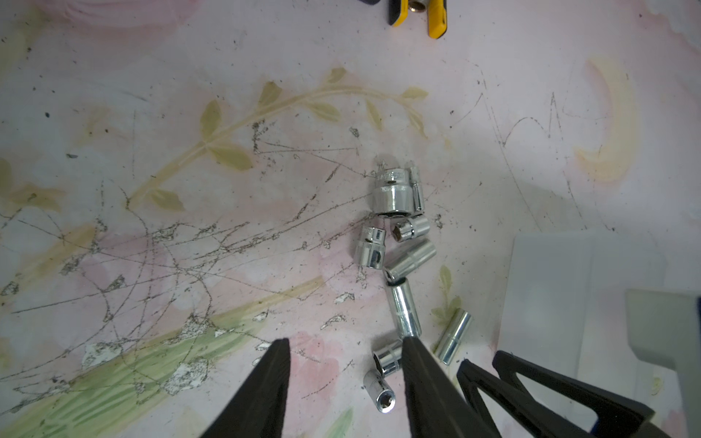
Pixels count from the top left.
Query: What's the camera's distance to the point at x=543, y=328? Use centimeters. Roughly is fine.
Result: About 22 centimeters
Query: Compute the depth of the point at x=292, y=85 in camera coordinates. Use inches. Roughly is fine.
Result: About 7 inches
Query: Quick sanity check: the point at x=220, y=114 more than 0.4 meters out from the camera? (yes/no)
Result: No
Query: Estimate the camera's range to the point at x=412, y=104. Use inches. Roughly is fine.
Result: About 9 inches
